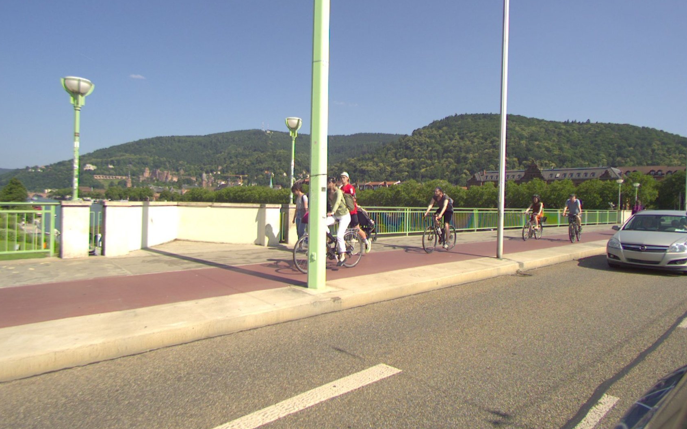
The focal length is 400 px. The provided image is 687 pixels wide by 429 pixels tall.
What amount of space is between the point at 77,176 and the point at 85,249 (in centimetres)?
143

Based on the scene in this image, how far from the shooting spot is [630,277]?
900 cm

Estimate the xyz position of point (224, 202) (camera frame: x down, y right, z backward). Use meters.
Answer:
(-0.31, -3.28, -10.92)

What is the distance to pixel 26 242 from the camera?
750 cm

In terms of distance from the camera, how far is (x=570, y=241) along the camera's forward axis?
15007 mm

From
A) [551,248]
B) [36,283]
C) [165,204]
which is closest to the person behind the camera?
[36,283]

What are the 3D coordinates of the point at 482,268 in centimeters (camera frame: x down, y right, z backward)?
(108, 291, -865)

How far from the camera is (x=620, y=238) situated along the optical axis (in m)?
10.4

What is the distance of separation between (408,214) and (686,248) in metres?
7.82

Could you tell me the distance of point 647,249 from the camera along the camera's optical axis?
9.82 metres

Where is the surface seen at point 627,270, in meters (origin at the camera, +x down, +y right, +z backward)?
(1.28, 6.82, -10.10)

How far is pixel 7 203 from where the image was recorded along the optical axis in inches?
282

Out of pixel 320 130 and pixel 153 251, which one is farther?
pixel 153 251

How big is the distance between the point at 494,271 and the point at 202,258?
6219 mm

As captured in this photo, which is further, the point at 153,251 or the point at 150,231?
the point at 150,231

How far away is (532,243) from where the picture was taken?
13.8 metres

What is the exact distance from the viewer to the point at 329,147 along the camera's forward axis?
6202 millimetres

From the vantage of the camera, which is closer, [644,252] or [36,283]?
[36,283]

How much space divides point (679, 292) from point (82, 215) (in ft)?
36.8

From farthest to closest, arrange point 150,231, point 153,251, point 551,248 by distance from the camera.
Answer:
1. point 551,248
2. point 150,231
3. point 153,251

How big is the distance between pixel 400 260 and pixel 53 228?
712 centimetres

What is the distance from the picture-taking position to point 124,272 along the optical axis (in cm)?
659

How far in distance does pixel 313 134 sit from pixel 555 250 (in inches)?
361
